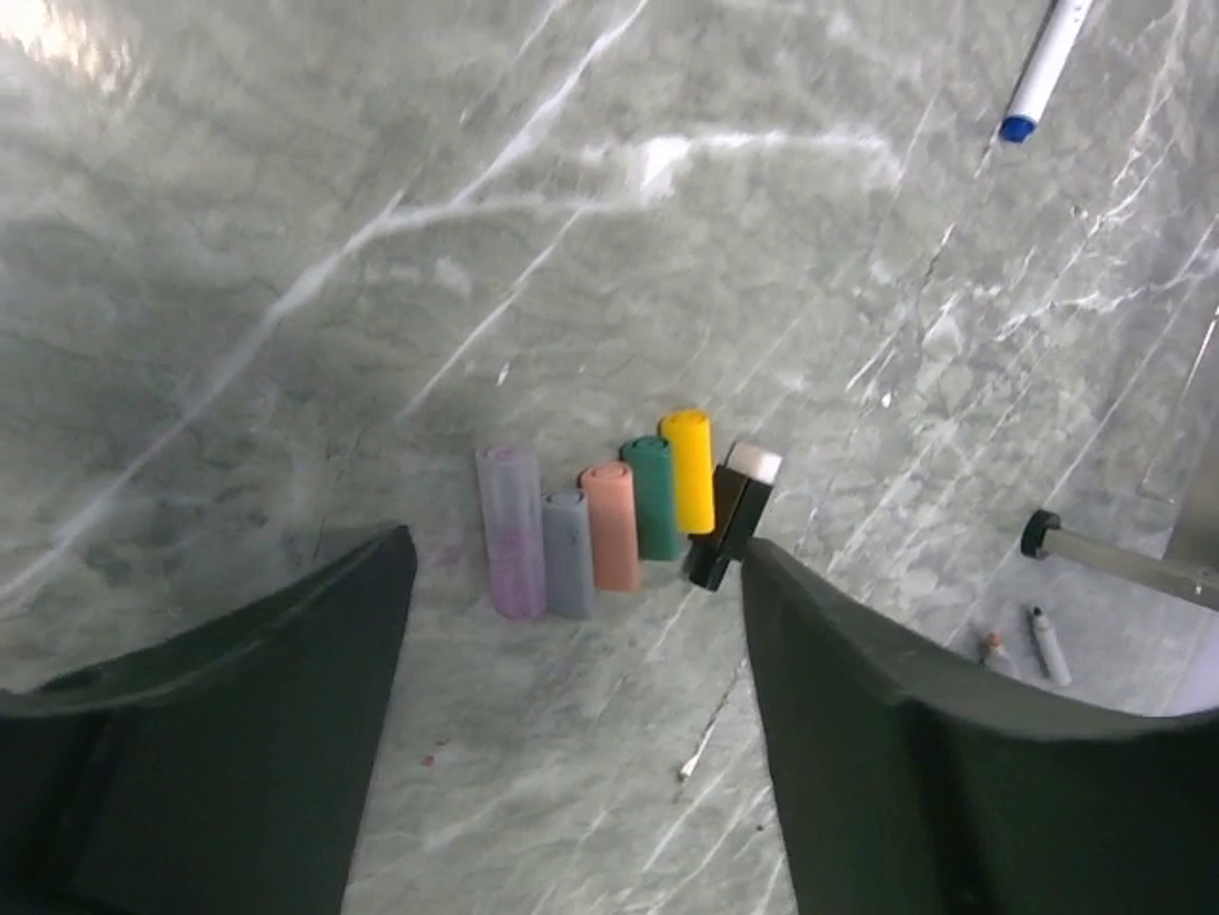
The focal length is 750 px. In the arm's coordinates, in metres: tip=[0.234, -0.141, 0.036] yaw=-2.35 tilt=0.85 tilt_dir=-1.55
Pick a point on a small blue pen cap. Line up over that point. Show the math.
Small blue pen cap: pixel (1018, 128)
Where the gripper would land: (509, 511)
Offset right in the image ≈ 0.184 m
Offset up in the image ≈ 0.093 m
Image right, in the arm's axes = (cos(yaw), sin(yaw)) = (cos(-2.35), sin(-2.35)) = (-0.703, -0.711)
Image up, in the arm's axes = (-sin(yaw), cos(yaw)) = (0.711, -0.703)
Move = offset right · image right + offset up · image up = 0.184 · (-0.703, -0.711) + 0.093 · (0.711, -0.703) = (-0.063, -0.196) m
Target = tip + move = (0.234, -0.141) + (-0.063, -0.196) = (0.171, -0.337) m
Distance to move = √((-0.063)² + (-0.196)²) = 0.206 m
Lined up already (within 0.02 m)? 0.206 ≥ 0.02, so no
